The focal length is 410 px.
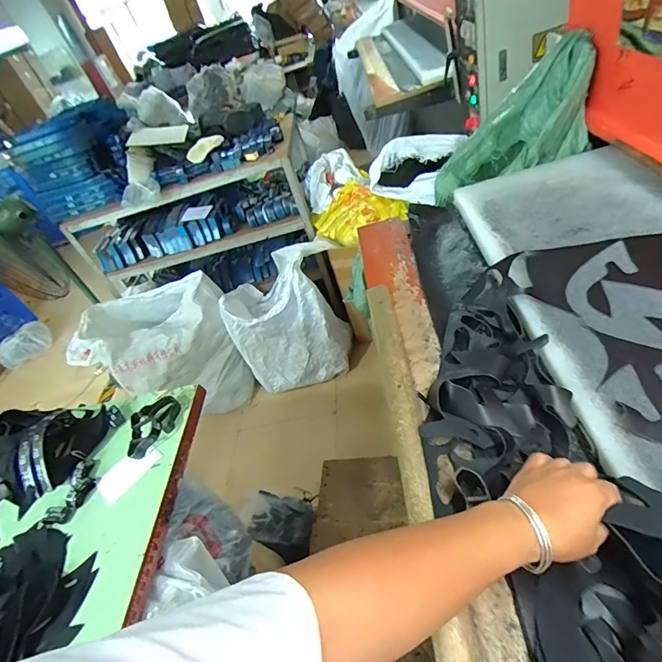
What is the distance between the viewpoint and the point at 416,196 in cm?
167.9

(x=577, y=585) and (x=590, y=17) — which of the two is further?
(x=590, y=17)

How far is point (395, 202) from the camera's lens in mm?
1767

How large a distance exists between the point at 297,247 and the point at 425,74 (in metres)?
0.921

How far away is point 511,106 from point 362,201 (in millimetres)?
872

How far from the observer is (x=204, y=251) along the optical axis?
188.5cm

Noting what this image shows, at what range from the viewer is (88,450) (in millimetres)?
1054

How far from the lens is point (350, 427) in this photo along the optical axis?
1.911m

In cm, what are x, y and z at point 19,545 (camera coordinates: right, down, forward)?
(-67.5, 46.6, 89.3)

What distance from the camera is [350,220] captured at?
181.9 centimetres

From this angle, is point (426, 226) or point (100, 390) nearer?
point (426, 226)

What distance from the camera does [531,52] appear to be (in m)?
1.265

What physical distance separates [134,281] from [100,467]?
1367 mm

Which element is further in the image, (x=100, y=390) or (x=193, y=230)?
(x=100, y=390)

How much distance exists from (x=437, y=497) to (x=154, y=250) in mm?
1655

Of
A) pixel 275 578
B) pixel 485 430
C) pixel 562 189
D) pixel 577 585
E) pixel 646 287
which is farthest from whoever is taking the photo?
pixel 562 189

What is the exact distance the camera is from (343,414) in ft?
6.362

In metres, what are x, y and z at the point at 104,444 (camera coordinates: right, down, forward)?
(-0.576, 0.288, 1.045)

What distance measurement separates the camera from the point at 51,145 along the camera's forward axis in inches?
51.07

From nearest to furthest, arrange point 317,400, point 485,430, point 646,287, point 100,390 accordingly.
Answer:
point 485,430 → point 646,287 → point 317,400 → point 100,390

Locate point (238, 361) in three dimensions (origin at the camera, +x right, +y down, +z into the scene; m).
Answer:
(-0.443, 0.148, 1.973)

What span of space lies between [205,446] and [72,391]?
894mm

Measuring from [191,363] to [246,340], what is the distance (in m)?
0.259
